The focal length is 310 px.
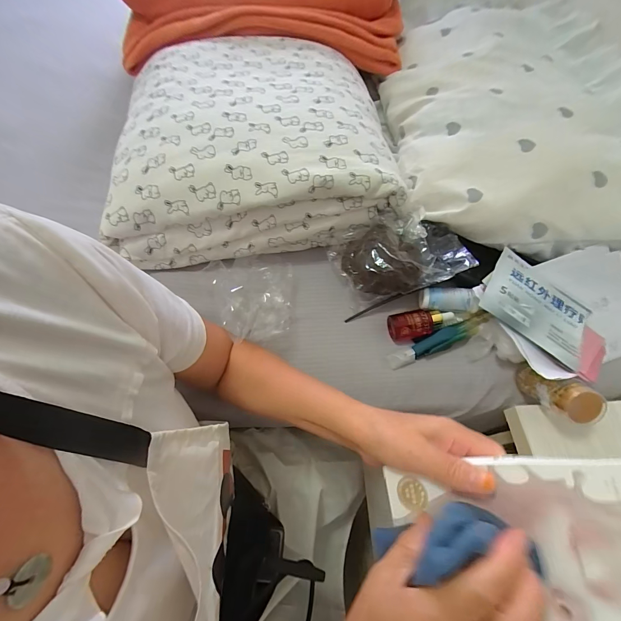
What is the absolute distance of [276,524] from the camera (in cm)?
38.9

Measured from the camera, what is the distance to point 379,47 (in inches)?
22.95

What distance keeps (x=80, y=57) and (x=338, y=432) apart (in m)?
0.888

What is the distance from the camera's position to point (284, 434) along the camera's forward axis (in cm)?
53.6

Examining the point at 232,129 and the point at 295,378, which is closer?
the point at 295,378

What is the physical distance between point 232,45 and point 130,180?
12.83 inches

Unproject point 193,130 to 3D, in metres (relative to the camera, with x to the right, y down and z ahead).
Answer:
(-0.158, -0.241, 0.420)

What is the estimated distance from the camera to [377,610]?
20.4 cm

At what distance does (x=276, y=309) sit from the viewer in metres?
0.419

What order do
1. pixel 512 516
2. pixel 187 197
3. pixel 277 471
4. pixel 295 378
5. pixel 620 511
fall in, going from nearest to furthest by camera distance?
pixel 620 511
pixel 512 516
pixel 295 378
pixel 187 197
pixel 277 471

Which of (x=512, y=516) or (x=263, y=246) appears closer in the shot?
(x=512, y=516)

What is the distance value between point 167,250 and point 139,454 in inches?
11.81

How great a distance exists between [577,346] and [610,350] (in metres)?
0.079

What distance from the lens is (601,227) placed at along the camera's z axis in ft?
1.369

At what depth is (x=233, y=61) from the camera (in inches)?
20.41

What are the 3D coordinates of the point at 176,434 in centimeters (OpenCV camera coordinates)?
(-10.8, 10.0, 25.1)

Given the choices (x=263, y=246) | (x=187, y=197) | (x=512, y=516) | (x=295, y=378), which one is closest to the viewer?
(x=512, y=516)

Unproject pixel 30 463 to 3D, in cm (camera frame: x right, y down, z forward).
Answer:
(-14.8, 8.1, 16.6)

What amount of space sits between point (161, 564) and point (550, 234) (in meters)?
0.557

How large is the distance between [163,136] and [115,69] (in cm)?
38.8

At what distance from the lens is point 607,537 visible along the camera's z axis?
0.184 m

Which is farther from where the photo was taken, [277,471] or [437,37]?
[437,37]

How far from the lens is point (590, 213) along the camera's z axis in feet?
1.360
